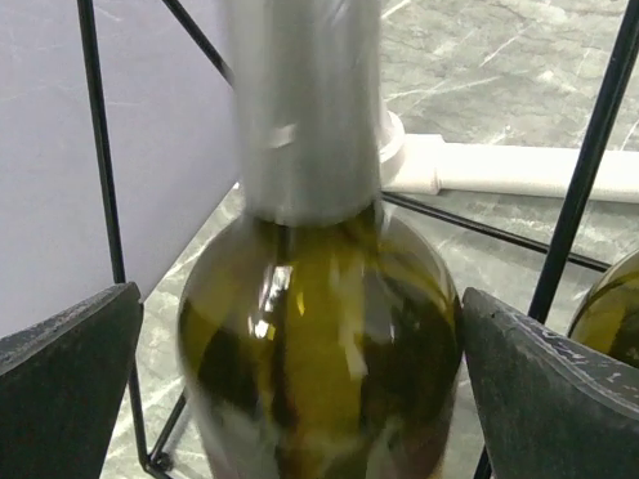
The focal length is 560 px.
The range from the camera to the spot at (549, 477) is 9.3 cm.
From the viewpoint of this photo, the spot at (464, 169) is 30.0 cm away.
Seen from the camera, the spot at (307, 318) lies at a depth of 11.2 cm.
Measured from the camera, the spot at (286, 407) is 11.6 cm away.
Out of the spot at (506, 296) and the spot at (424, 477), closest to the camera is the spot at (424, 477).
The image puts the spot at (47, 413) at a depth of 10.0 cm.
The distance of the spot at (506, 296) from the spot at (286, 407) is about 20.5 cm.
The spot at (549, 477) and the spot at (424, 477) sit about 5.1 cm from each other.
